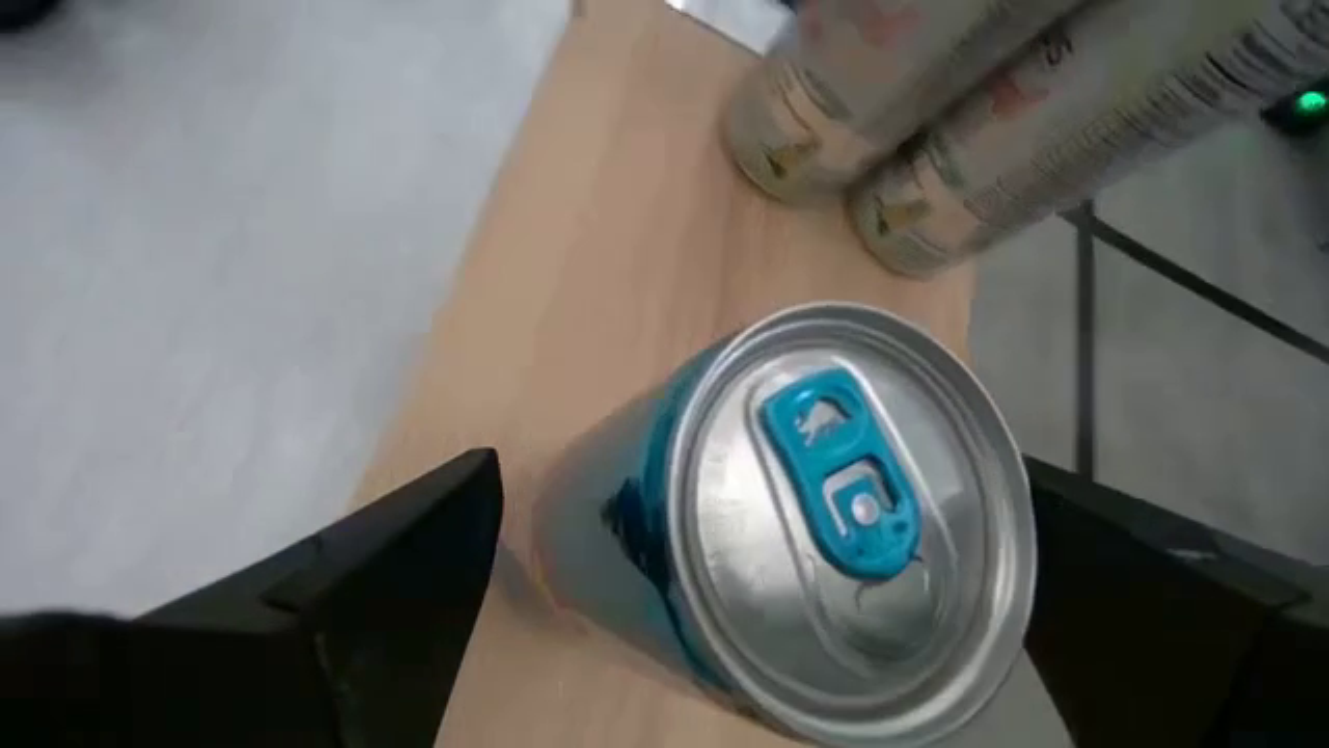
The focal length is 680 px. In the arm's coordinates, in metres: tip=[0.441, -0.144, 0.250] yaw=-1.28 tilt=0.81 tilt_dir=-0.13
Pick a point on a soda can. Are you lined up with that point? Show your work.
Soda can: at (785, 512)
Where the gripper would land if lowered straight down: (728, 486)
Offset right in the image ~ -0.009 m, ignoring height (the point only appears right of the landing spot because of the viewpoint)
Offset up in the image ~ -0.009 m
Image right, in the arm's axes = (cos(yaw), sin(yaw)) = (cos(-1.28), sin(-1.28)) = (0.287, -0.958)
Image up, in the arm's axes = (-sin(yaw), cos(yaw)) = (0.958, 0.287)
Move = offset right * image right + offset up * image up = -0.009 * (0.287, -0.958) + (-0.009) * (0.958, 0.287) = (-0.011, 0.006) m
Goal = tip + move = (0.441, -0.144) + (-0.011, 0.006) = (0.430, -0.138) m
Length of the move = sqrt((-0.011)**2 + 0.006**2) = 0.013 m
Lined up (within 0.02 m)? 0.013 < 0.02, so yes
